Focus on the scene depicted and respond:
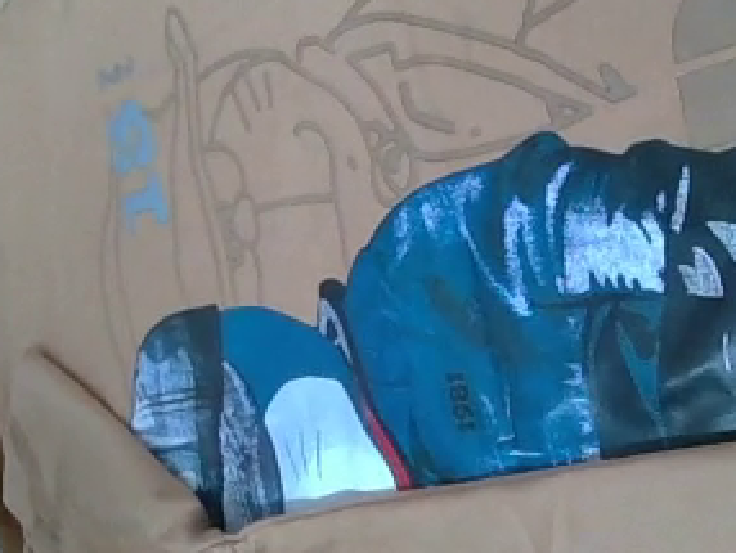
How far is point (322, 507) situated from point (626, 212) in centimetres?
15.1

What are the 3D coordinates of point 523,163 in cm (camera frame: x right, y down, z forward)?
(3.8, -2.8, 24.4)

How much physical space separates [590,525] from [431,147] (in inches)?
4.16

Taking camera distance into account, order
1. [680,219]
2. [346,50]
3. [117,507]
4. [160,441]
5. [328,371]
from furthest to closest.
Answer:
[117,507]
[160,441]
[328,371]
[346,50]
[680,219]

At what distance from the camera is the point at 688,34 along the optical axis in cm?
20.8

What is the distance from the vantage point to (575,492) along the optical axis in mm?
247

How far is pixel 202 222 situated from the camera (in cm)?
34.7

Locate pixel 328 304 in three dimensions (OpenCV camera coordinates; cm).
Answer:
(-1.1, 0.9, 30.4)

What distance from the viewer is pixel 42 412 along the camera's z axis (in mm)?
453

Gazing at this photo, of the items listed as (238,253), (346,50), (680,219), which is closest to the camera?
(680,219)

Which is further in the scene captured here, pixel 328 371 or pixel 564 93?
pixel 328 371

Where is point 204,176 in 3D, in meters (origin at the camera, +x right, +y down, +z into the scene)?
(-0.052, -0.033, 0.342)

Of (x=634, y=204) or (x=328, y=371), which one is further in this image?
(x=328, y=371)

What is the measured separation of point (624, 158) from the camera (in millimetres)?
223

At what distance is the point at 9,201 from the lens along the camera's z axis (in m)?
0.443

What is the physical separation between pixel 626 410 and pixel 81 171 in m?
0.249

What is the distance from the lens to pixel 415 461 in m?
0.287

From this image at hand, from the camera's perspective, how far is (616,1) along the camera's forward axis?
0.220m

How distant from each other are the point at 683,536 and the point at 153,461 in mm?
229

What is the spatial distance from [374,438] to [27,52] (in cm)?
22.2

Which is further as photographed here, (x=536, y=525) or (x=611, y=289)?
(x=536, y=525)

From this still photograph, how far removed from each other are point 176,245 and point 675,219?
0.197 m

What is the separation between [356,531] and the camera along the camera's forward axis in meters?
0.312
